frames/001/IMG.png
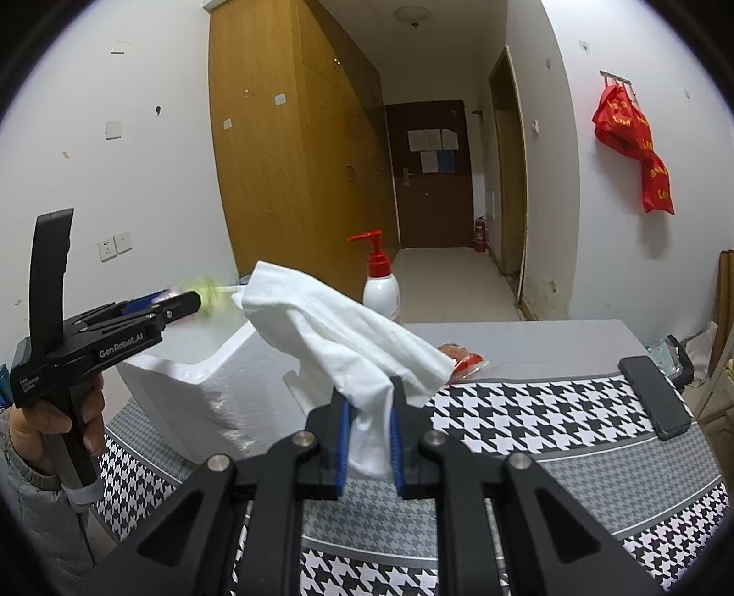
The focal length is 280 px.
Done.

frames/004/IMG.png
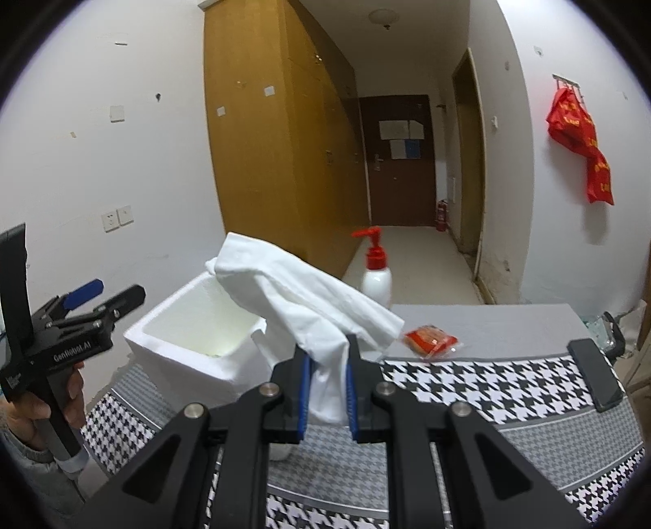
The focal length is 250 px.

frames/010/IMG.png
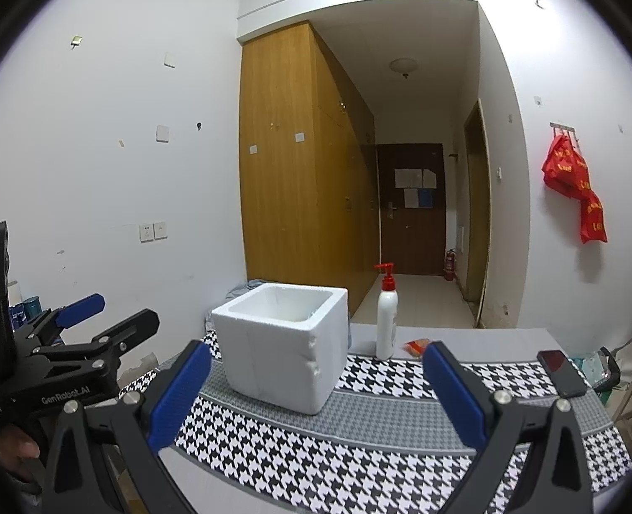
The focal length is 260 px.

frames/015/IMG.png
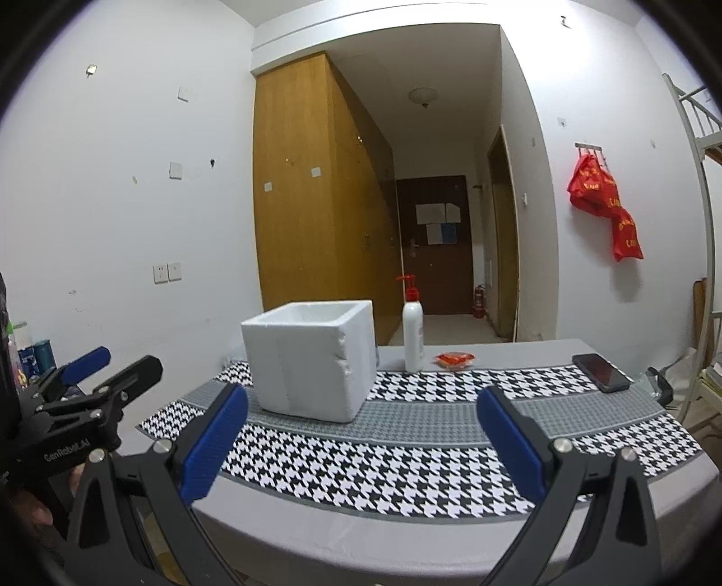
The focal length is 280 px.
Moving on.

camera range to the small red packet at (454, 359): 54.5 cm
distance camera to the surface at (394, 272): 346.4 cm
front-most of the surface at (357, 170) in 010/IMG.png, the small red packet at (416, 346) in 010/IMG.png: the small red packet at (416, 346) in 010/IMG.png
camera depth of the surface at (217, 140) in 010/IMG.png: 147.9 cm
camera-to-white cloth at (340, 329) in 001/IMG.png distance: 12.3 cm
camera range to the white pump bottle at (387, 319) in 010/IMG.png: 47.2 cm
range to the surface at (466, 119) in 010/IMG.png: 208.9 cm
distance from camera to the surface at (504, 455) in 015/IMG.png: 7.8 cm
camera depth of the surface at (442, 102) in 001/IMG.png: 275.7 cm
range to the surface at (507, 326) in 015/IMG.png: 270.9 cm
